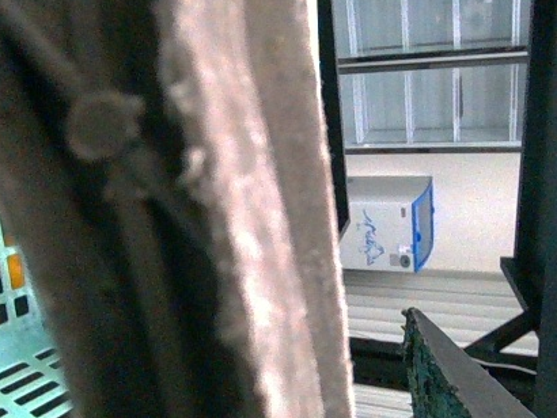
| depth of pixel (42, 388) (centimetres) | 32.1 |
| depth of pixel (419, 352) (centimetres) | 9.0 |
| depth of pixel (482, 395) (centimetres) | 7.5 |
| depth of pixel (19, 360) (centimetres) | 34.7 |
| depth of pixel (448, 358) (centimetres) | 8.3 |
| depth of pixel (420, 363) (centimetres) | 8.9 |
